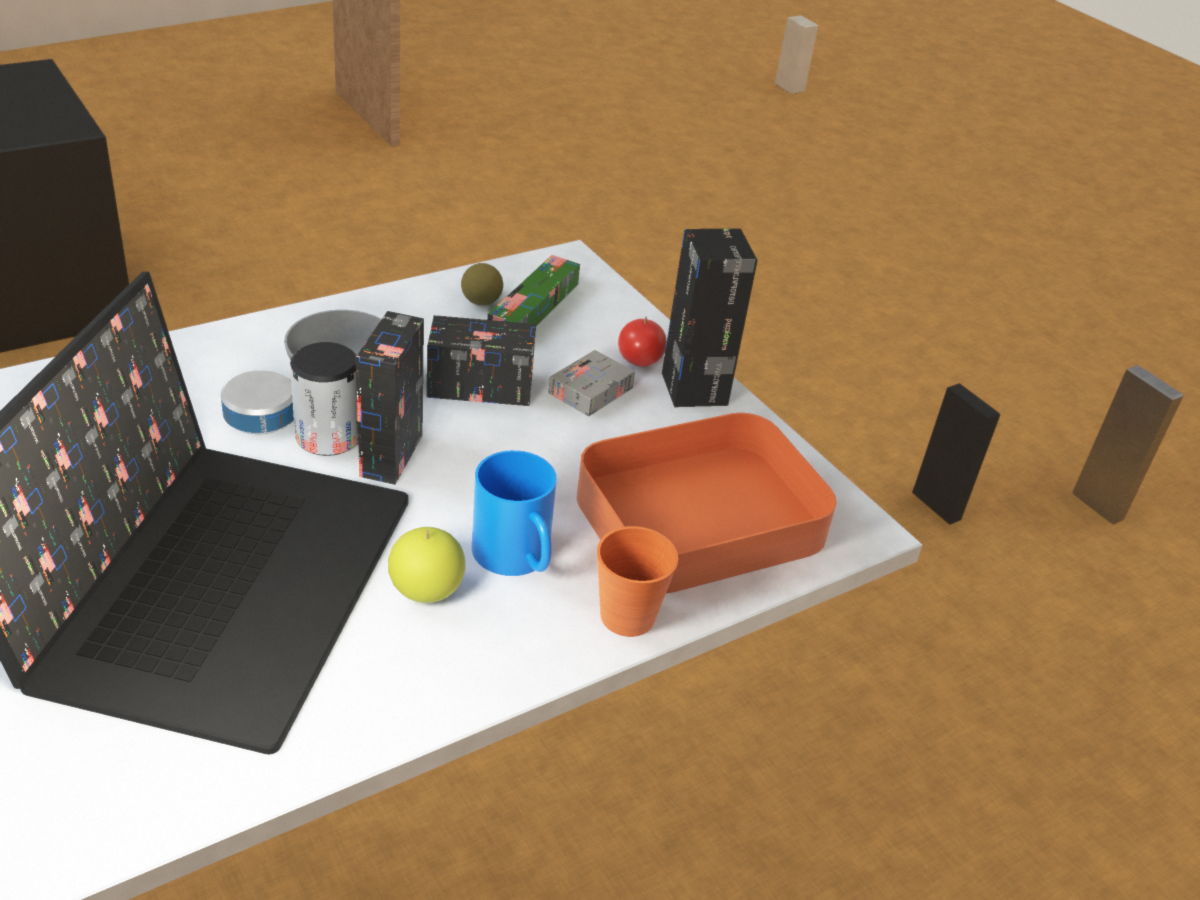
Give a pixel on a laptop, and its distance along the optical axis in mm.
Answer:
[167, 547], 1255 mm

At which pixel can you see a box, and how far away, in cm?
[480, 360], 147.7 cm

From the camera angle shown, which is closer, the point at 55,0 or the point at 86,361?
the point at 86,361

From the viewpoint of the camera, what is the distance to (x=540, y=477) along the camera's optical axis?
51.06 inches

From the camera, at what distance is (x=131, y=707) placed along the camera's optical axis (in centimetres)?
109.9

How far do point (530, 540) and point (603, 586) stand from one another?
101 millimetres

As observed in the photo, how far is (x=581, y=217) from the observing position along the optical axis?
3.78 meters

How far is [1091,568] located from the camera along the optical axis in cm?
275.1

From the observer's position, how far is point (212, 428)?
1427mm

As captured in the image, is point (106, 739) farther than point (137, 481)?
No

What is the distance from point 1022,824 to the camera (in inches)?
86.58

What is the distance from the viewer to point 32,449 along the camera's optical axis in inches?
43.15

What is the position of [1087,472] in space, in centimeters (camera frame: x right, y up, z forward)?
(112.9, -5.2, 289.5)

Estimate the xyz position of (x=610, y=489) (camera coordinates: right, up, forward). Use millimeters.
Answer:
(12, -44, 1408)

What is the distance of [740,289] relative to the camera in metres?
1.45

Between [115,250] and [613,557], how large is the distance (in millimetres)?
2165

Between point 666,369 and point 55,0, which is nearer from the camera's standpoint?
point 666,369

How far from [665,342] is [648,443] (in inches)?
8.34

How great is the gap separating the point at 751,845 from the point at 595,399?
3.221ft
